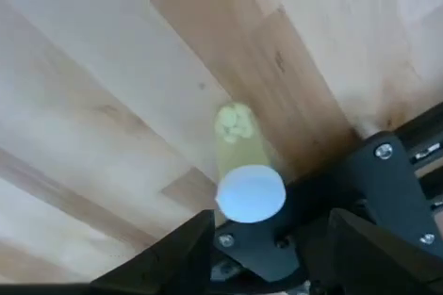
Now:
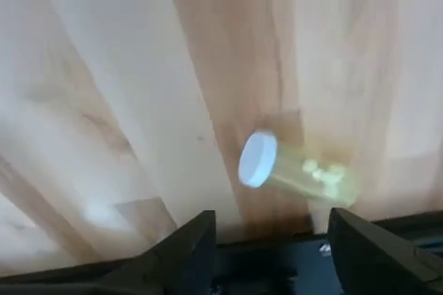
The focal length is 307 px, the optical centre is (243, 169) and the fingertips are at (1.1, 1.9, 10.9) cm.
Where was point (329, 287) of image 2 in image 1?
[410, 200]
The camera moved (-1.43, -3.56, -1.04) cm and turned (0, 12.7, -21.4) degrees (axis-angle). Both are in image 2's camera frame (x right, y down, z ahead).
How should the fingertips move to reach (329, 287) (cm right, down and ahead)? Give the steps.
In image 1: (410, 200)
Lens distortion: small
Without the rotation = (410, 200) rotated by (0, -12.7, 21.4) degrees = (311, 240)
Disparity in y = 240 - 287 = -47 px
Pixels from centre = 240 - 169 = 71 px
Depth = (focal length · move down - pixels from centre · move ahead) / disparity = (307 · (-3.56) - 71 · (-1.04)) / (-47) = (-1092.92 - (-73.84)) / (-47) = -1019.08 / (-47) = 21.7 cm
Right of the camera = (x - centre x) · depth / focal length = (329 - 243) · 21.7 / 307 = 6.1 cm
Down from the camera = (y - centre y) · depth / focal length = (287 - 169) · 21.7 / 307 = 8.3 cm
From the fingertips = (right, down, depth) - fingertips = (6.1, 8.3, 21.7) - (1.1, 1.9, 10.9) = (5.0, 6.4, 10.8) cm
If I closed now, would that point be between the fingertips? no
